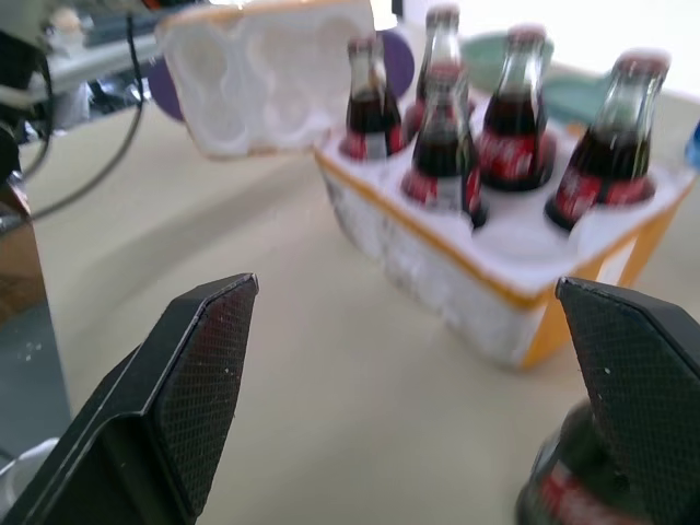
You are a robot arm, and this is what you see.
[request] Estimate the real-world distance between pixel x=673, y=393 and pixel x=605, y=365.
[reply] 1.8 cm.
[request] what is distance of pixel x=168, y=308 to the camera
[reply] 7.5 cm.
[request] Measure pixel x=427, y=130 to pixel x=168, y=308, straight line.
[reply] 26.1 cm.
[request] Where along the depth axis is pixel x=605, y=365, counting from the camera?
[reply] 8.2 cm.
[request] If you stretched a string from pixel x=654, y=393 straight to pixel x=252, y=140, how long would it be?
[reply] 55.1 cm.
[request] which is nearer, pixel x=673, y=393 or pixel x=427, y=130
[reply] Pixel x=673, y=393.
[request] Pixel x=244, y=144 — depth?
[reply] 56.2 cm.
[request] For pixel x=252, y=140 and pixel x=654, y=393, which is farther from the camera?
[reply] Pixel x=252, y=140.
